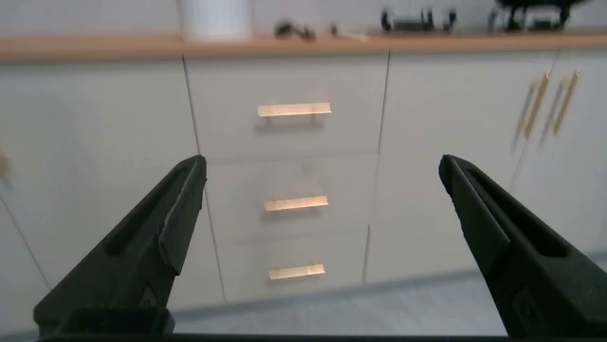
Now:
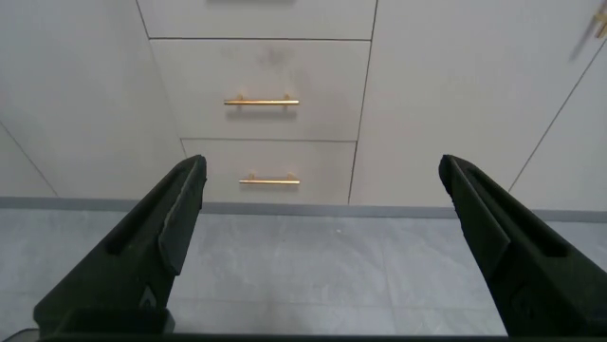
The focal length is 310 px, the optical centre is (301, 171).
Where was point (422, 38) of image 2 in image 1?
[415, 146]
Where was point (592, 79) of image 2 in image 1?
[525, 162]
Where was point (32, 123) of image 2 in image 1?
[64, 249]
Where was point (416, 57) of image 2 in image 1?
[412, 159]
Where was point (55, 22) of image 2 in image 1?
[120, 157]
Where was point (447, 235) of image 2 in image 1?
[451, 298]
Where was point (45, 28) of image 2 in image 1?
[110, 163]
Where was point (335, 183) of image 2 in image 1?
[352, 266]
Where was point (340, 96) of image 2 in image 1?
[358, 193]
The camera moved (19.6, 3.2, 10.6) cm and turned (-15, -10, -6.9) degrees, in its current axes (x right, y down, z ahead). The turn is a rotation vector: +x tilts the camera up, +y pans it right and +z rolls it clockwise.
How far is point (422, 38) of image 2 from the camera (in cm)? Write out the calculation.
Match in image 1: (415, 146)
Lens distortion: small
Corrected for the turn = (415, 146) rotated by (15, 10, 6.9) degrees = (498, 74)
Disparity in x = 498 - 422 = 76 px
Pixels from centre = 498 - 301 = 197 px
Depth = (focal length × move right - pixels from centre × move ahead) / disparity = (310 × 19.6 - 197 × 10.6) / 76 = (6076 - 2088.2) / 76 = 3987.8 / 76 = 52.5 cm
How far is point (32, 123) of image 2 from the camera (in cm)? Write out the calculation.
Match in image 1: (64, 249)
Lens distortion: small
Corrected for the turn = (64, 249) rotated by (15, 10, 6.9) degrees = (142, 140)
Disparity in x = 142 - 32 = 110 px
Pixels from centre = 142 - 301 = -159 px
Depth = (focal length × move right - pixels from centre × move ahead) / disparity = (310 × 19.6 - (-159) × 10.6) / 110 = (6076 - (-1685.4)) / 110 = 7761.4 / 110 = 70.6 cm
